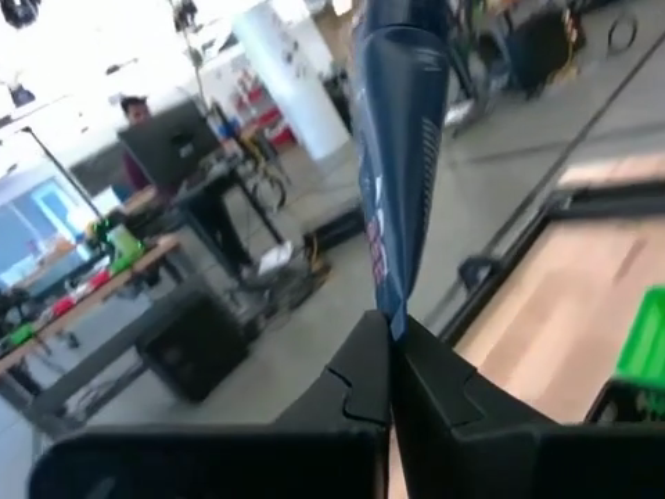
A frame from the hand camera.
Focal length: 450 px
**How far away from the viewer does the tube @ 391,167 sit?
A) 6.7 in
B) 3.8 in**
B)

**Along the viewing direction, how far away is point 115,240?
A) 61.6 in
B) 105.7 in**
B)

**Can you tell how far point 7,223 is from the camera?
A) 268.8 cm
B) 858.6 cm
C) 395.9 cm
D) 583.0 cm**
C)

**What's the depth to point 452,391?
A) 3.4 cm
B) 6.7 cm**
B)

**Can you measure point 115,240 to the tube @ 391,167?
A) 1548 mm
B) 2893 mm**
B)

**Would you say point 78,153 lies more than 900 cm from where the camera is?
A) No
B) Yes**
A)

